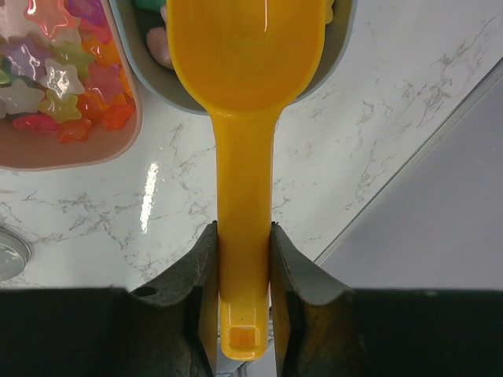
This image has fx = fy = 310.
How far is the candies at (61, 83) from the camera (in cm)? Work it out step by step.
Actual size: about 1.8 cm
Endpoints: (58, 96), (67, 64)
Size in pixels = sqrt((67 - 58)^2 + (96 - 64)^2) = 33 px
Distance from the camera = focal length * actual size / size in pixels = 310 * 1.8 / 33 = 16.9 cm
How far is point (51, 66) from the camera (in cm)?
15.6
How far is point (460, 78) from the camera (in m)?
0.22
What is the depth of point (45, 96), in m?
0.17
